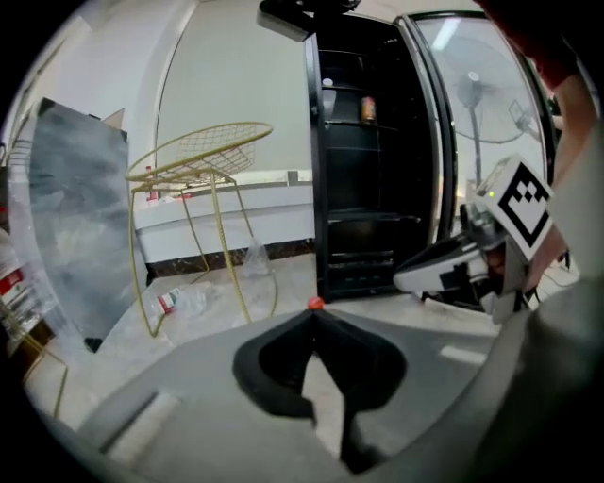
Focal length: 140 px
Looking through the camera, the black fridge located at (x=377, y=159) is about 53.9 cm away.
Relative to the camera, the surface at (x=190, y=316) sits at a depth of 36.0 cm.
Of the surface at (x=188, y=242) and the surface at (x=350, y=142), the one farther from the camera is the surface at (x=188, y=242).
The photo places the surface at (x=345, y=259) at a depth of 54.7 cm.
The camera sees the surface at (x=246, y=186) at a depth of 77.6 cm.
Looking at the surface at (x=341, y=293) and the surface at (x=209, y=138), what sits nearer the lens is the surface at (x=341, y=293).
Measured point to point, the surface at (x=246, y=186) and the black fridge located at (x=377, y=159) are 70.8 cm apart.
